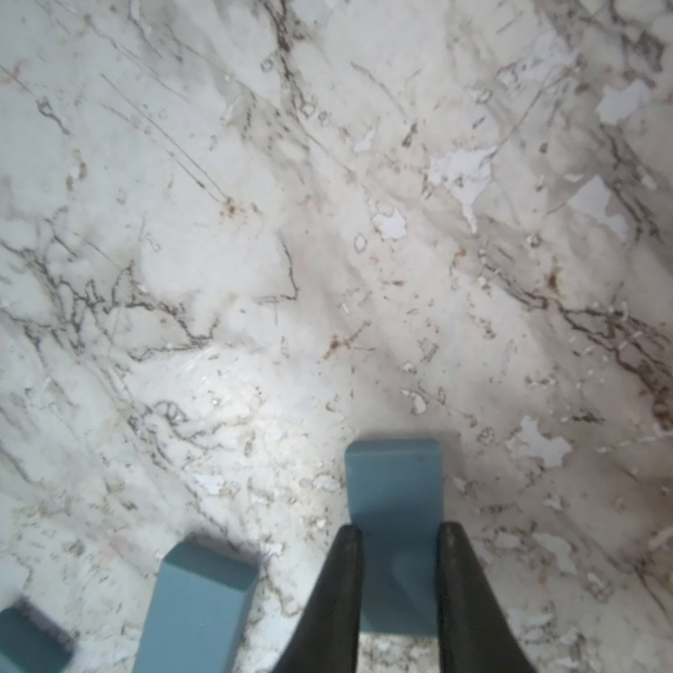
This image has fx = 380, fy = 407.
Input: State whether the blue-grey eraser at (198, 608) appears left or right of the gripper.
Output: left
